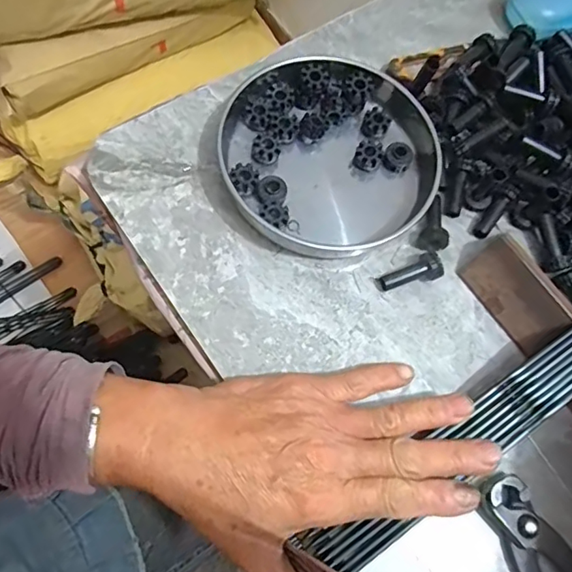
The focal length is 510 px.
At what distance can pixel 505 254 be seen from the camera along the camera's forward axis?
1.030 feet

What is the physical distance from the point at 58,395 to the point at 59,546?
266 mm

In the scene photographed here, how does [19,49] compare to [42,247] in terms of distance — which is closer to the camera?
[19,49]

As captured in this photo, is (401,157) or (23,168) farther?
(23,168)

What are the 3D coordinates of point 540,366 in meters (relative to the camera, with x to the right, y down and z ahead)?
(0.145, 0.046, 0.290)

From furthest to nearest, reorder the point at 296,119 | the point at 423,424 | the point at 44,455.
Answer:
the point at 296,119 > the point at 423,424 > the point at 44,455

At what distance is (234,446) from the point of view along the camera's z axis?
0.833 feet

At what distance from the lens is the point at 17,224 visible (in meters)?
1.147

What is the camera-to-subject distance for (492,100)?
35.3cm

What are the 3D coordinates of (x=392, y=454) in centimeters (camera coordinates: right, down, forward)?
(5.4, 8.6, 26.1)

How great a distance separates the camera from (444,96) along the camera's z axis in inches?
14.37

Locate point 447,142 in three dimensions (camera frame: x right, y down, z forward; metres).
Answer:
(0.111, -0.099, 0.352)

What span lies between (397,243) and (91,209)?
740mm

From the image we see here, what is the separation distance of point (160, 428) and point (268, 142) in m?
0.192

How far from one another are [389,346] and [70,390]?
7.07 inches

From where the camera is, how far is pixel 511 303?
1.042 feet

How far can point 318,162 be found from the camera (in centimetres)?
36.1

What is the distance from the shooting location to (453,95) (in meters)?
0.364

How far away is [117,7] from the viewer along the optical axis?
3.029 ft

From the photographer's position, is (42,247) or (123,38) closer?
(123,38)

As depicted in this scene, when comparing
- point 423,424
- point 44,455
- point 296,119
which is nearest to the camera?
point 44,455

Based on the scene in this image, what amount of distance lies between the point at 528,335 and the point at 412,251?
88mm

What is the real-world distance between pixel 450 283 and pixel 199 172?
0.179 m
